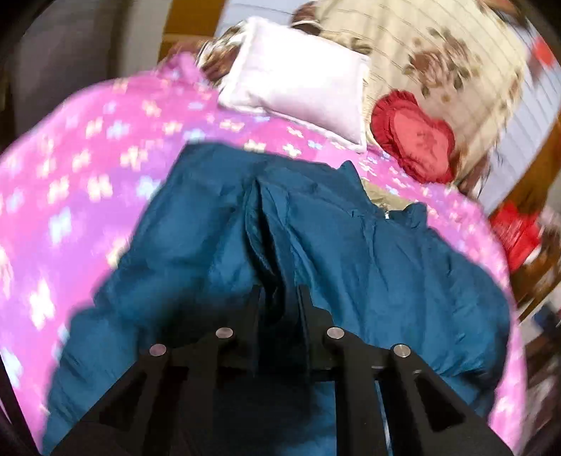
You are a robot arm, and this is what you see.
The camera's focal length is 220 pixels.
[request] Is a teal jacket visible? (yes/no)
[reply] yes
[request] whats closer to the camera the spot at pixel column 172, row 147 or the spot at pixel column 196, row 268
[reply] spot at pixel column 196, row 268
